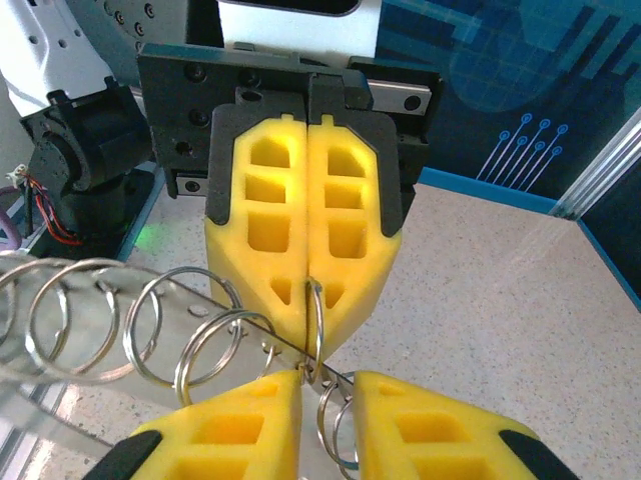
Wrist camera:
**How far away does the surface at (470, 429) sit from the point where this was shot? Reply in plain English.**
From the viewpoint of this photo, the surface at (470, 429) is 63 mm away.

**Give me the range from the camera to the surface at (484, 383). Reply in plain English.**
The distance from the camera to the surface at (484, 383) is 410 mm.

**The surface at (381, 311) is how far from the camera? Reply in plain English.**
The camera sees the surface at (381, 311) at a depth of 441 mm.

**How far away does the surface at (610, 224) sit from the point where this was shot? Reply in plain English.**
The image puts the surface at (610, 224) at a depth of 713 mm.

**Check whether the distance from the camera to the surface at (456, 440) is below 200 mm. Write 1 for yes and 0 for no.**
1

**camera to the surface at (591, 218) distance pls
Reply in plain English.**
The depth of the surface at (591, 218) is 756 mm.

